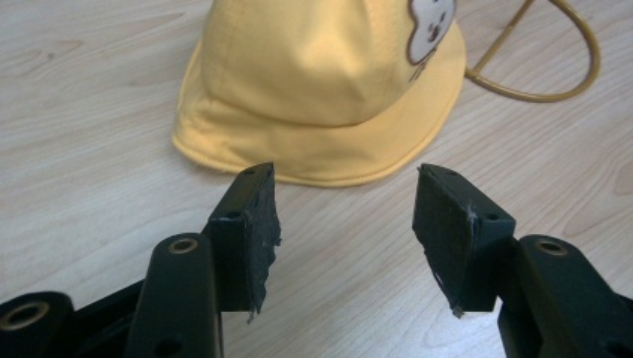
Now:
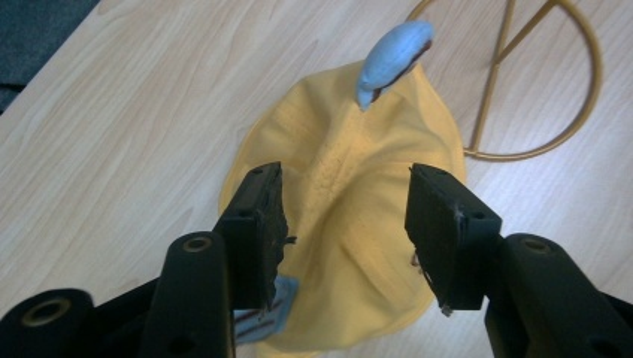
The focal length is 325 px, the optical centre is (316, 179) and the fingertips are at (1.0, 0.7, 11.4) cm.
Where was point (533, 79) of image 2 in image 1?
[539, 52]
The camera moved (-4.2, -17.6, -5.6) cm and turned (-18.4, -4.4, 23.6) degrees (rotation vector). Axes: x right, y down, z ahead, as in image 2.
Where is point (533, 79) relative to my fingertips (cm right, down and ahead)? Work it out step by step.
Match in image 1: (539, 52)
Lens distortion: small
Without the rotation = (539, 52) rotated by (18.4, 4.4, -23.6) degrees = (526, -227)
Parallax in y = -227 − 79 = -306 px
Pixels from centre = -227 − 179 = -406 px
Depth = (focal length × move down − pixels from centre × move ahead) ÷ parallax = (325 × (-17.6) − (-406) × (-5.6)) ÷ (-306) = (-5720 − 2273.6) ÷ (-306) = -7993.6 ÷ (-306) = 26.1 cm
Right of the camera ≈ 17.6 cm
Down from the camera ≈ -8.1 cm
From the fingertips = (right, down, depth) − fingertips = (17.6, -8.1, 26.1) − (1.0, 0.7, 11.4) = (16.6, -8.8, 14.7) cm
Between the fingers? no
